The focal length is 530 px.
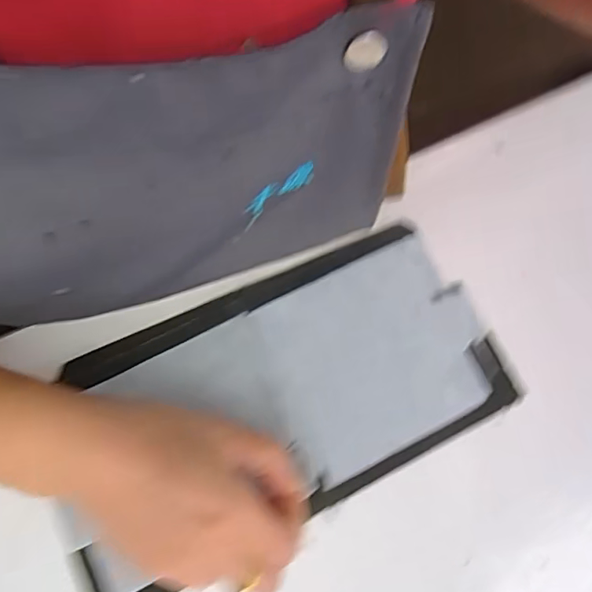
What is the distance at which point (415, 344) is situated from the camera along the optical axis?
309 millimetres

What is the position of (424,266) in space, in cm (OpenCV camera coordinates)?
(7.9, -1.8, 32.8)

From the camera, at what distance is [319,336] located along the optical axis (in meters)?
0.304

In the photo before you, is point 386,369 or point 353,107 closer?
point 353,107

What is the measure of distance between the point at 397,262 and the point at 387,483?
132 millimetres

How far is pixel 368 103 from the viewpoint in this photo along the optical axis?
215 mm

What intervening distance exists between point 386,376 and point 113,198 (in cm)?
18.3

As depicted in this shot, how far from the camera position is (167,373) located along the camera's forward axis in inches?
11.48

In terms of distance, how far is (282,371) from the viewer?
295 mm

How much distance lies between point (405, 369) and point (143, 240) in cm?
16.7

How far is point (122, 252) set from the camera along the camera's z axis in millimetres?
215

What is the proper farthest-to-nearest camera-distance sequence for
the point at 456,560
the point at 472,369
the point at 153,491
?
the point at 472,369, the point at 456,560, the point at 153,491

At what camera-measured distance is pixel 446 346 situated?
30.9cm

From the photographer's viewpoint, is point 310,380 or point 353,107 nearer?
point 353,107

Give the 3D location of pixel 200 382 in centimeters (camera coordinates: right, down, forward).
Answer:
(-5.3, 4.8, 29.1)

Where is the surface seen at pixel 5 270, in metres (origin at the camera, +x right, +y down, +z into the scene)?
(-0.118, -0.010, 0.213)

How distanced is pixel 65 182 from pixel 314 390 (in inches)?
6.79

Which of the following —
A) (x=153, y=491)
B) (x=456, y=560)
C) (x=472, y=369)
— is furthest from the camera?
(x=472, y=369)

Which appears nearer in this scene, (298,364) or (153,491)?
(153,491)

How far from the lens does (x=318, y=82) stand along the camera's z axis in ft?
0.641

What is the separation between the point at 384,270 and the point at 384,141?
109 mm

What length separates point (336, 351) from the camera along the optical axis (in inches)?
11.88
